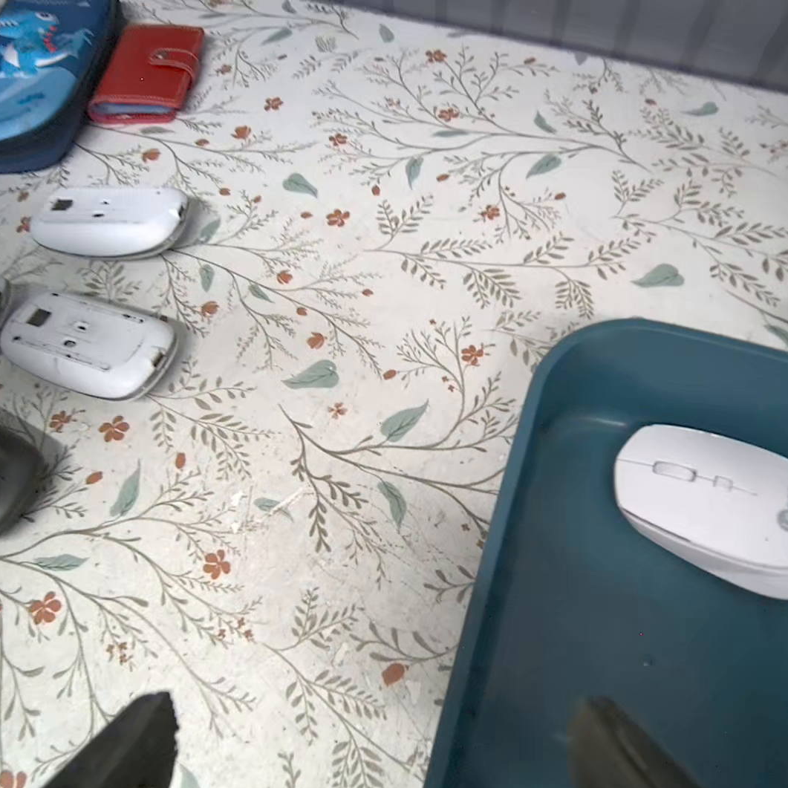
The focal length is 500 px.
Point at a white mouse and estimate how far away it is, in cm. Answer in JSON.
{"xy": [714, 496], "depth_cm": 22.1}
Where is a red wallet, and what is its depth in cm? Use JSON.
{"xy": [150, 76], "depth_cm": 41.9}
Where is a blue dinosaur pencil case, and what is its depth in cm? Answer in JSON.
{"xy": [16, 116], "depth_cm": 37.7}
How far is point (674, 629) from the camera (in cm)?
22.7
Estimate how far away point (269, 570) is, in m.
0.257
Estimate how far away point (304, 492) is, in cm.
27.3
